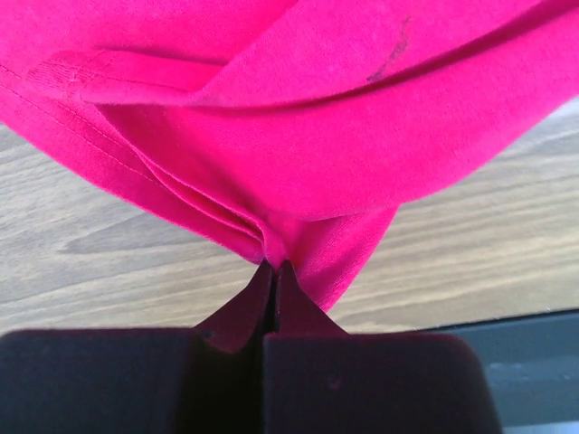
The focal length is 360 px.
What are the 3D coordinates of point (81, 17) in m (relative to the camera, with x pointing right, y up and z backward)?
(-0.075, 0.073, -0.126)

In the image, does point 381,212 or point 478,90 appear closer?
point 478,90

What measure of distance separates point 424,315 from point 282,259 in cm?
11.6

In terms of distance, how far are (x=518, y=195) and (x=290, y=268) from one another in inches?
4.55

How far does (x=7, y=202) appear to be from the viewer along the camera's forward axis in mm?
173

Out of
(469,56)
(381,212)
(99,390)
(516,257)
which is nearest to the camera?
(99,390)

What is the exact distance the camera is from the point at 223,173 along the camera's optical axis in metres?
0.147

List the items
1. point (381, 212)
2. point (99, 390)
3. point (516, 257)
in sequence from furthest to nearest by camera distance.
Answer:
1. point (516, 257)
2. point (381, 212)
3. point (99, 390)

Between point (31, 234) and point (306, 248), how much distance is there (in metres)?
0.146

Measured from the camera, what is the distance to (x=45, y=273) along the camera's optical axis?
0.200m

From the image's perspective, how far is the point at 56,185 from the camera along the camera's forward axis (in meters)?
0.166

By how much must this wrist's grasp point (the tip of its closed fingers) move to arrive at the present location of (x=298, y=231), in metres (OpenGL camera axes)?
(0.009, 0.015, -0.004)

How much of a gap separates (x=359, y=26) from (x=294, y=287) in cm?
8.9

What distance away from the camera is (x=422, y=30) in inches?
4.72

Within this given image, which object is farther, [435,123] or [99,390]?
[435,123]

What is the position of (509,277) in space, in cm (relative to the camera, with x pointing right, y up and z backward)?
(12.0, -3.1, -19.3)

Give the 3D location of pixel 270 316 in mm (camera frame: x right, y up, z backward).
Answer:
(-6, -25, -92)

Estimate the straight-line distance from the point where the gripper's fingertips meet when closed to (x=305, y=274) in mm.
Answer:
13

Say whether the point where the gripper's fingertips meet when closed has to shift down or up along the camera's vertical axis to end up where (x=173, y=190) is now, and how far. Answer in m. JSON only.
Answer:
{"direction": "up", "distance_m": 0.032}

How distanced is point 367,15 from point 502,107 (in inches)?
2.31

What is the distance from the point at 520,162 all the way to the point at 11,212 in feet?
0.799

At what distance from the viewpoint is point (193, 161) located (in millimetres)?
145

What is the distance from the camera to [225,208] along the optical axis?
0.154m

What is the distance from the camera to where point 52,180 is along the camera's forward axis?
165mm

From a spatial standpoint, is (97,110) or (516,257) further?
(516,257)

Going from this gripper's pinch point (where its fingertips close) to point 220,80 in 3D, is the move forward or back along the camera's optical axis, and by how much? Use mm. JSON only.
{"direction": "back", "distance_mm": 23}

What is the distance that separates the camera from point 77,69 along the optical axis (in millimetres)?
130
